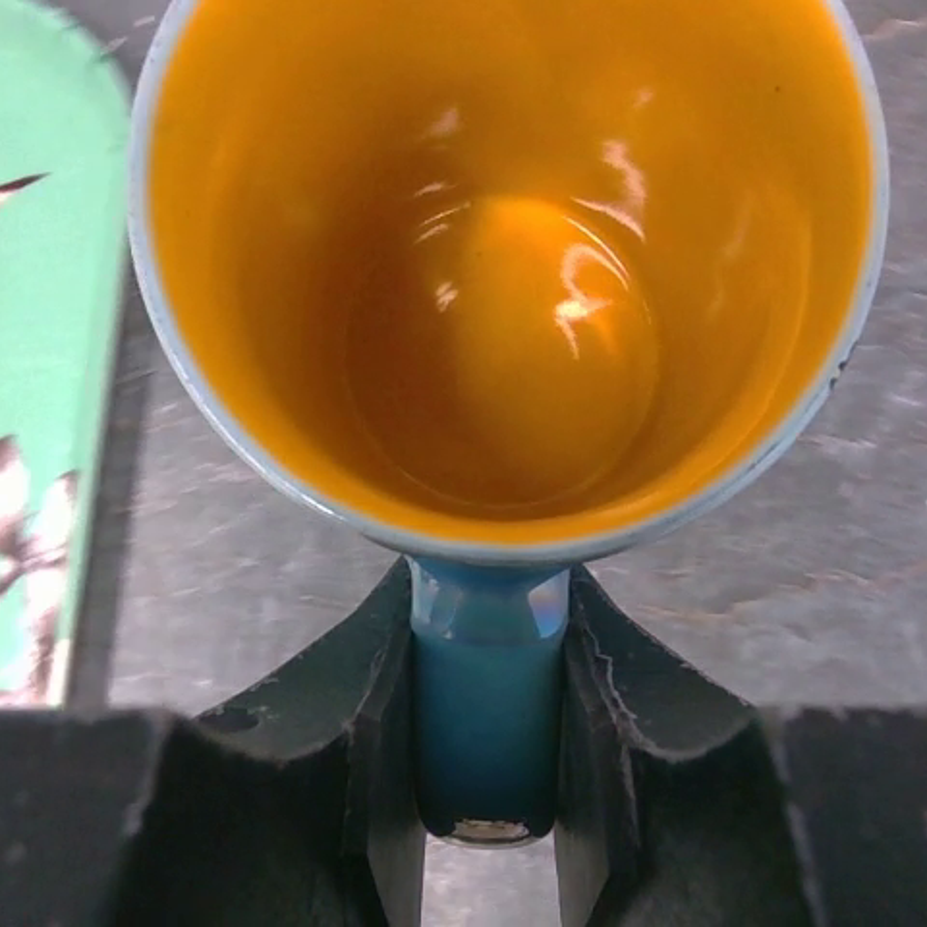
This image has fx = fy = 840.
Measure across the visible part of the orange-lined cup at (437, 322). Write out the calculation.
Physical size ~ 7.5 cm
Edges: (155, 322), (862, 322)
Size in the image = 862 - 155 = 707 px
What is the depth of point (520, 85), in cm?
12.0
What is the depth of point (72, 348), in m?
0.253
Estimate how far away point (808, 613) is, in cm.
28.2
